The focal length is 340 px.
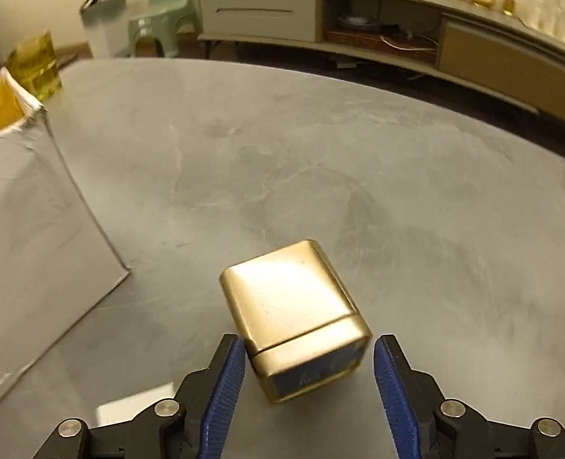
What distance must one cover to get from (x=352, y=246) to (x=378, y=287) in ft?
0.106

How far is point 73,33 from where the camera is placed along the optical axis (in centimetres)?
228.4

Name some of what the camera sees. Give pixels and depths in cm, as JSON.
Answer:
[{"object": "grey table", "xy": [502, 276], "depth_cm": 18.3}, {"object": "gold tin", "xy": [296, 314], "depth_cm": 12.6}]

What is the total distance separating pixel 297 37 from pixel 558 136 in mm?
1209

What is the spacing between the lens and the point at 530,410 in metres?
0.125

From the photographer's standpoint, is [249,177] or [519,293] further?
[249,177]

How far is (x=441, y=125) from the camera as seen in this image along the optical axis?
29.8cm

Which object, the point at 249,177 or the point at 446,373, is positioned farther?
the point at 249,177

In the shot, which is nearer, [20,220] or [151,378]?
[20,220]

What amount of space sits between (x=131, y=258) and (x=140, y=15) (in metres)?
1.913

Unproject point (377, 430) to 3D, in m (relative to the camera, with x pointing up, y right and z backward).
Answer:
(-0.093, 0.043, -0.132)

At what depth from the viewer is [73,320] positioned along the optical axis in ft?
0.564

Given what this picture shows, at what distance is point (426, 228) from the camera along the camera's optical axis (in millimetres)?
211

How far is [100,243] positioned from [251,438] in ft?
0.420

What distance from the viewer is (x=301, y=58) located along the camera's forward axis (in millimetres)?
1574

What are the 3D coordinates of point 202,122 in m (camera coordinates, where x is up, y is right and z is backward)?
(0.105, -0.079, -0.315)

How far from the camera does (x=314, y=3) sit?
1.129 m

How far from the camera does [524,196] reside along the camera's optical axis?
230 mm
